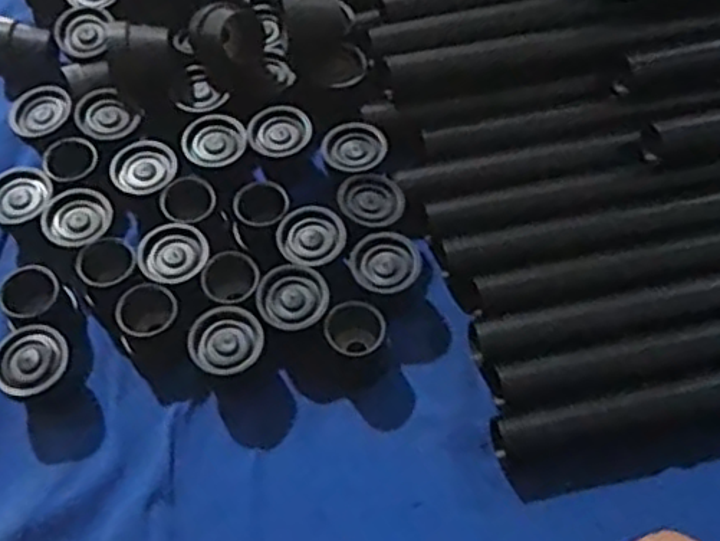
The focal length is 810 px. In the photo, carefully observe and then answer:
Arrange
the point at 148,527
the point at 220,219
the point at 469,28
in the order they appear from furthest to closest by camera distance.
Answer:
1. the point at 469,28
2. the point at 220,219
3. the point at 148,527

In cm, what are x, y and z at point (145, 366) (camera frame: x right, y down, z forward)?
(-10.9, 4.9, 41.2)

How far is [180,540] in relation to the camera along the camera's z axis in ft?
1.211

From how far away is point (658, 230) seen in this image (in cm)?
43.9

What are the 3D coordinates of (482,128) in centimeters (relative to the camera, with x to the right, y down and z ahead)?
(7.1, -8.2, 47.1)

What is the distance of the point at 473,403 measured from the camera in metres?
0.406

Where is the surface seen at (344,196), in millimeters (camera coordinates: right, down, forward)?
(-8, -39, 432)

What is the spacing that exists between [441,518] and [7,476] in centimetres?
20.8

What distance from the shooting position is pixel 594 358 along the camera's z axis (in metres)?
0.401

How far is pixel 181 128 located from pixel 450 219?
0.160 meters

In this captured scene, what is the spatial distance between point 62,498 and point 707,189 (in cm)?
37.3

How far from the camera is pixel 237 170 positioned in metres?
0.446

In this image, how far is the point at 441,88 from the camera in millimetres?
478

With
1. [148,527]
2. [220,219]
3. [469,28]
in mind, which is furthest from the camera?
[469,28]

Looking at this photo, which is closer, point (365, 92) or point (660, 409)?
point (660, 409)

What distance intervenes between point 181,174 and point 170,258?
0.167 feet

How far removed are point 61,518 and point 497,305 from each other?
234 mm

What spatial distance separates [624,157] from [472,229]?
0.101 meters

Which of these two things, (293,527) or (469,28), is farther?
(469,28)

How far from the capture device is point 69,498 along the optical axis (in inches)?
14.95

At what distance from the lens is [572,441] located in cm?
38.7

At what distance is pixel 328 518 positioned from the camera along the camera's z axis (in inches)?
14.83

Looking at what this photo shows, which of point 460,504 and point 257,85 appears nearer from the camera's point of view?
point 460,504
